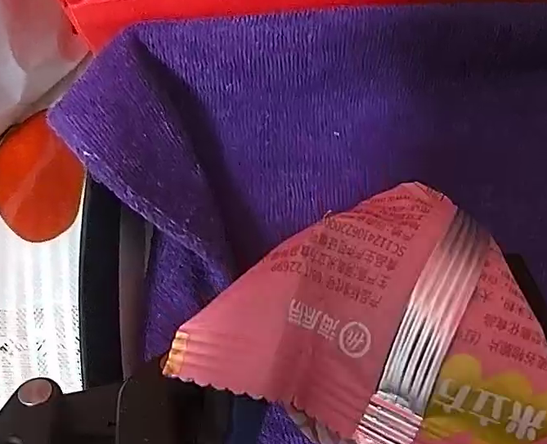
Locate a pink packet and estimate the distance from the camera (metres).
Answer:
(369, 347), 0.075 metres

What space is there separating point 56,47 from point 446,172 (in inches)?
5.77

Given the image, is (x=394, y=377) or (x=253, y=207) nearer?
(x=394, y=377)

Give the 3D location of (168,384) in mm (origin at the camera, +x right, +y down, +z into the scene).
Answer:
(-18, 27, 81)

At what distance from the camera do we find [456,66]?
146 millimetres

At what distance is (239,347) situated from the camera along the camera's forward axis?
0.079 metres

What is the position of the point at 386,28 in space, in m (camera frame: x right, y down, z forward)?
(0.031, -0.056, 0.134)

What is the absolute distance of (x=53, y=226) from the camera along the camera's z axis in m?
0.165

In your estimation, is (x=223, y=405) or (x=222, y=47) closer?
(x=223, y=405)

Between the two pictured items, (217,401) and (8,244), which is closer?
(217,401)

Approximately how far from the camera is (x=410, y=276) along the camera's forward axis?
81mm

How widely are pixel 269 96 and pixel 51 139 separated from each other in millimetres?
86

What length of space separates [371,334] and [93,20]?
4.72 inches

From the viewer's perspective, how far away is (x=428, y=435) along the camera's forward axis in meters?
0.065

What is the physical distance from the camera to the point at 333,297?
0.082m

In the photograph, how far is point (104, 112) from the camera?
0.132 metres

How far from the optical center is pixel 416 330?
0.244 feet

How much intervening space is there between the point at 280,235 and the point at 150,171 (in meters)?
0.043
